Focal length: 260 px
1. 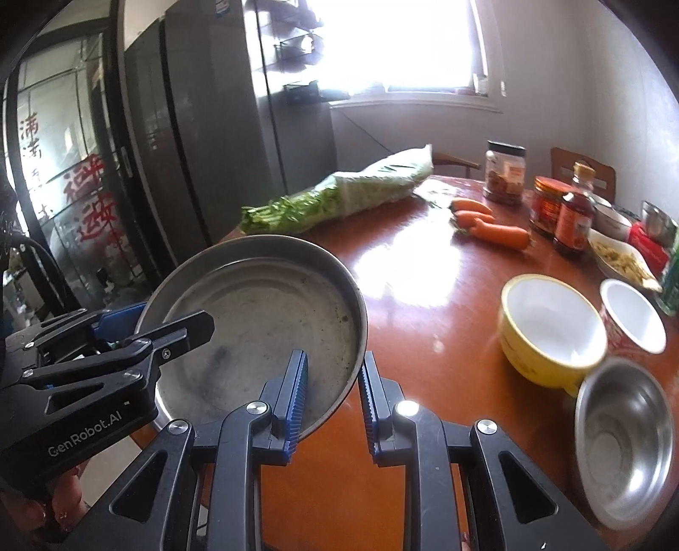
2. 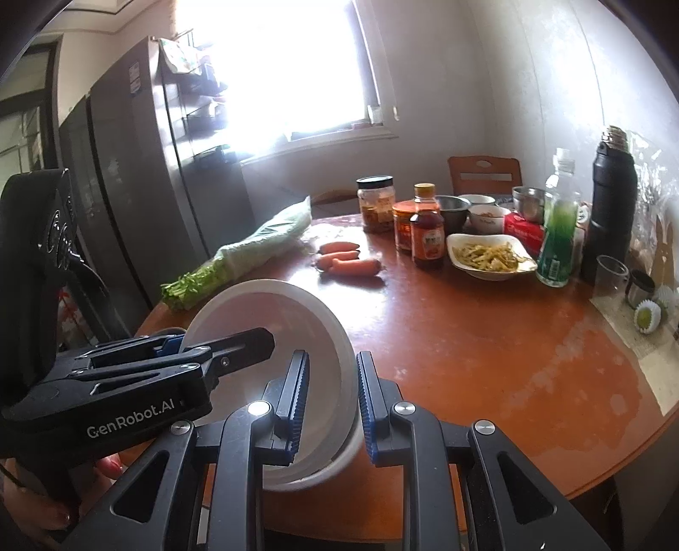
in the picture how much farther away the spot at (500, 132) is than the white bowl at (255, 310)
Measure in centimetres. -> 89.7 cm
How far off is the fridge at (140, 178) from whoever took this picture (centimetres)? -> 79.3 cm
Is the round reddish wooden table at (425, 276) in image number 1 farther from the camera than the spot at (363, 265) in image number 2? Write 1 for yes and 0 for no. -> 0
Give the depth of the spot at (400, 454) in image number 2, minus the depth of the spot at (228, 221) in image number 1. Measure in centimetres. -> -100.8 cm
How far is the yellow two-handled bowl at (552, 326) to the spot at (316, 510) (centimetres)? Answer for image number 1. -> 25.6 cm
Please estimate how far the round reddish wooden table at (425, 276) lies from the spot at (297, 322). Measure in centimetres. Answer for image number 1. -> 20.0 cm
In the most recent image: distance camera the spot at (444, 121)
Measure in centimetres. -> 114.3 cm
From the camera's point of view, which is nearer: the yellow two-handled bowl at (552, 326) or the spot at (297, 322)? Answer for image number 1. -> The spot at (297, 322)
